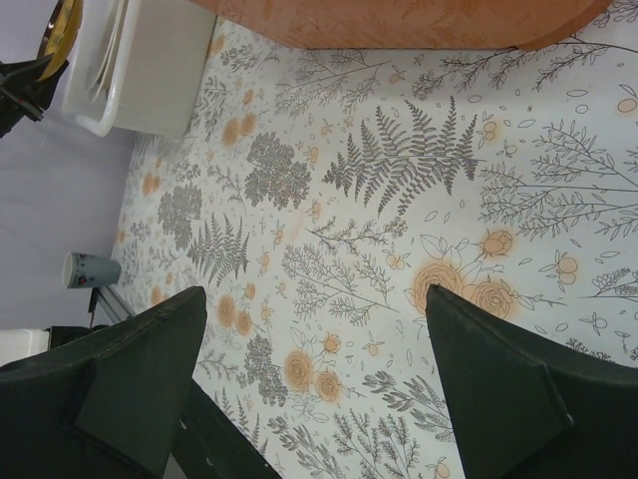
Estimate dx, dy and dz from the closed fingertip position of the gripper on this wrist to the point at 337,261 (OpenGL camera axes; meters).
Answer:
(0.018, 0.002, -0.219)

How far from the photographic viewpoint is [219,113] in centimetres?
55.7

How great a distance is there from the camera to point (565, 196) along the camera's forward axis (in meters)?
0.240

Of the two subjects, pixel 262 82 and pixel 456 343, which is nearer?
pixel 456 343

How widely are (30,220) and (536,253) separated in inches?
33.91

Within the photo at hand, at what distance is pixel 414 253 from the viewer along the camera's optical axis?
0.311 metres

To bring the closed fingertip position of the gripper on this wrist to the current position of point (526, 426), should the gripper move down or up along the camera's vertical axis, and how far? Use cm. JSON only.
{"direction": "down", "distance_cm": 1.7}

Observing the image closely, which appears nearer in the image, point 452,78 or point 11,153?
point 452,78

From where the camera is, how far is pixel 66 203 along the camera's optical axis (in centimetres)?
78.0

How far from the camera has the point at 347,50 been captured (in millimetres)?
389

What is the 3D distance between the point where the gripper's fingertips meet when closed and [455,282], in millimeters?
169

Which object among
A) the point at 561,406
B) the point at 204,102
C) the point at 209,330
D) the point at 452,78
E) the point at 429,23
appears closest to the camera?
the point at 561,406

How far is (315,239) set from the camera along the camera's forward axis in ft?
1.286

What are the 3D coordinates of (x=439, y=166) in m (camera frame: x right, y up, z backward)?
(0.093, 0.060, -0.303)

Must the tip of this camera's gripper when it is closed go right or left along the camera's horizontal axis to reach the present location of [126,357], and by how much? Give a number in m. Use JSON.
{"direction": "left", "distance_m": 0.042}

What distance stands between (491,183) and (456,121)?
59 mm

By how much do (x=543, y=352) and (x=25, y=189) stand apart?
893 millimetres

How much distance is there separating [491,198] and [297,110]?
245mm

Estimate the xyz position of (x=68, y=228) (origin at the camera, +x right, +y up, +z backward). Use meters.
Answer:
(-0.515, 0.032, -0.795)

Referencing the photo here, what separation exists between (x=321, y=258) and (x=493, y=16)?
9.40 inches

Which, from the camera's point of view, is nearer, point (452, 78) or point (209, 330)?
point (452, 78)

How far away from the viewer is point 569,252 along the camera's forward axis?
23.5cm

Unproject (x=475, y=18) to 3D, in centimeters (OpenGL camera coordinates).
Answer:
(8.9, 12.9, -22.1)

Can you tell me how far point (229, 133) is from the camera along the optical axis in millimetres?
531

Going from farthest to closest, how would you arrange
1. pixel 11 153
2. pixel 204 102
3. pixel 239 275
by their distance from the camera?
pixel 11 153
pixel 204 102
pixel 239 275

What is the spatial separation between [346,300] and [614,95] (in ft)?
0.788

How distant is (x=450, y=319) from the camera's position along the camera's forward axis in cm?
12.1
